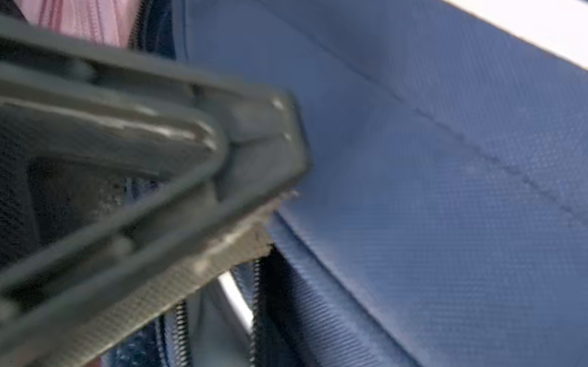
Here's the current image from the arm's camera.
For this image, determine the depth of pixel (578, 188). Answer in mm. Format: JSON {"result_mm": 71}
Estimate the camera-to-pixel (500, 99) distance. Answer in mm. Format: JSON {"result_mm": 85}
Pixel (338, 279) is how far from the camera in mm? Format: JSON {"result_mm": 104}
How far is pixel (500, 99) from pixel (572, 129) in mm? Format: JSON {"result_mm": 15}
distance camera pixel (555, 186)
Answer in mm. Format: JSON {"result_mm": 75}
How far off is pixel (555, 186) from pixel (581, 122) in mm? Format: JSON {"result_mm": 10}
